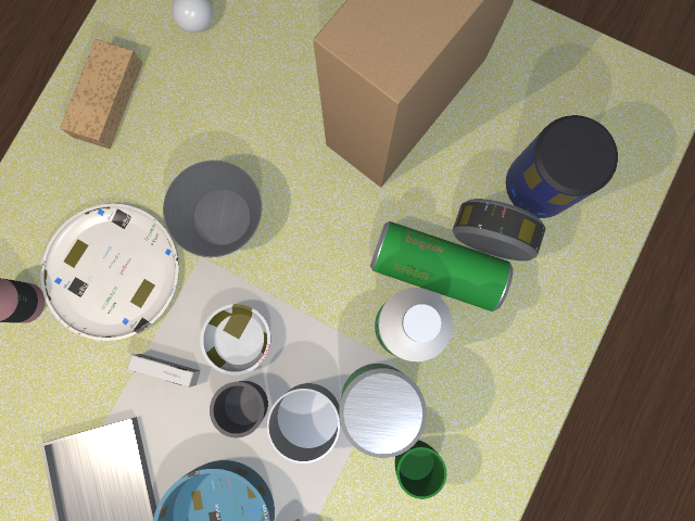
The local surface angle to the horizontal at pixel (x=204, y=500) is 0°.
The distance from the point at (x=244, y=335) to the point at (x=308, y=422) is 10.9 cm.
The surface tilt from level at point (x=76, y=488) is 0°.
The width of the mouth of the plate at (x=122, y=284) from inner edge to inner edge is 13.6 cm.
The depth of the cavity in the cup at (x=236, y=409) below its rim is 4.1 cm.
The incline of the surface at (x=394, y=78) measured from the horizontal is 0°.
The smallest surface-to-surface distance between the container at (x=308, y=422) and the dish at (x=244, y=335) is 3.7 cm.
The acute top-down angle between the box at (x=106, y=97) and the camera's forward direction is 20°.
